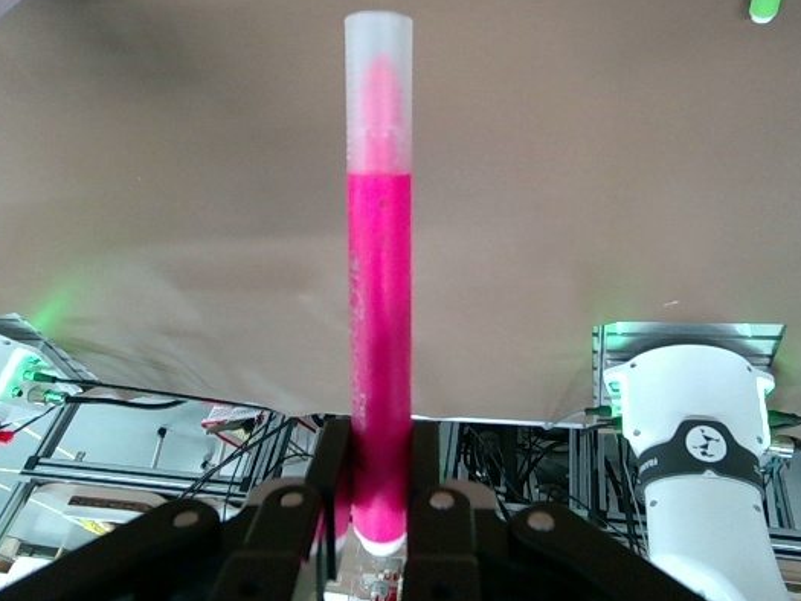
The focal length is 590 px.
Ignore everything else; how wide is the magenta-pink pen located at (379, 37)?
1.5 centimetres

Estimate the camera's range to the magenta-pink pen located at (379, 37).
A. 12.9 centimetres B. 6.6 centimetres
A

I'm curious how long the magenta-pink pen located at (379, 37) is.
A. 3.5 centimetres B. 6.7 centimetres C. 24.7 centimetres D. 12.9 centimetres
D

